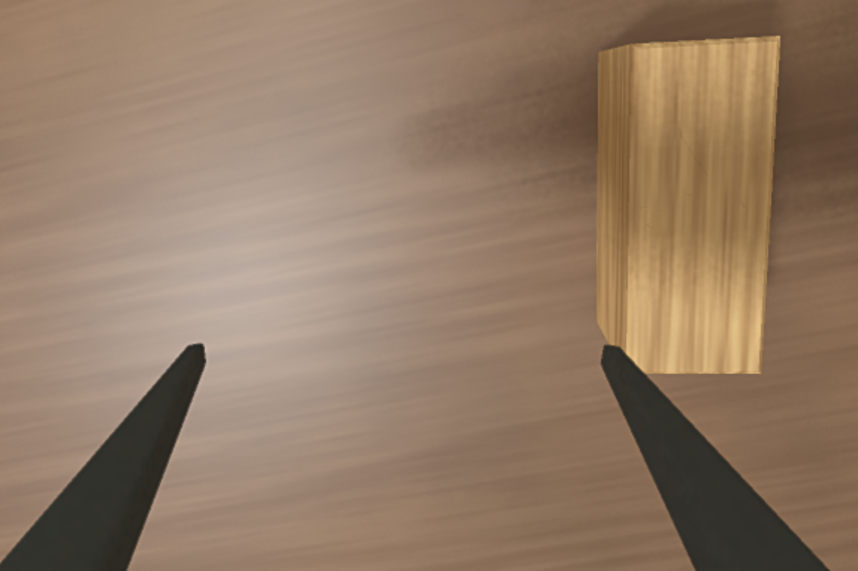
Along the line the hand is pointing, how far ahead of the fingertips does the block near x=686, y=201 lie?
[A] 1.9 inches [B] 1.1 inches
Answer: [A] 1.9 inches
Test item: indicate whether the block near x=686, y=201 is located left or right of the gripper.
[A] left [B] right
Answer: [B] right
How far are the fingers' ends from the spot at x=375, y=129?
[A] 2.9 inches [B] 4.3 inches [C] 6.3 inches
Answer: [B] 4.3 inches
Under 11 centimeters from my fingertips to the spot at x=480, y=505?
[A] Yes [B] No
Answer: [B] No
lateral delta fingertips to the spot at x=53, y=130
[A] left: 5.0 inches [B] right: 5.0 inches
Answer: [A] left: 5.0 inches
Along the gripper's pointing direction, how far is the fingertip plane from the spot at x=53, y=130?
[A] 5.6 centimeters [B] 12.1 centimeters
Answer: [B] 12.1 centimeters
